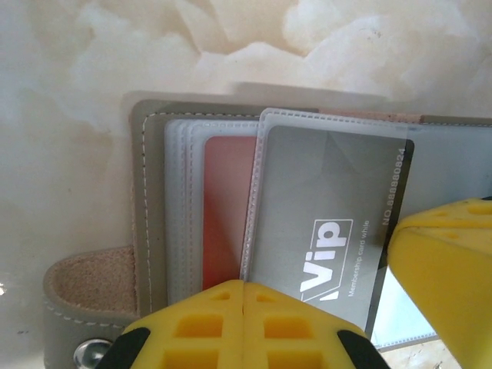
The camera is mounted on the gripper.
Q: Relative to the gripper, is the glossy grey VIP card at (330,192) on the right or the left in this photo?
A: right
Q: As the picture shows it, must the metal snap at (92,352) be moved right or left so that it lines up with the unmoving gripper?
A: right
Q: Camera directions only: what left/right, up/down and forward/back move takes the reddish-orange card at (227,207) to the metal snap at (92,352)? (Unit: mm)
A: left by 39, down by 42, forward by 1
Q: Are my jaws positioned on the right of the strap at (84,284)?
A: Yes.
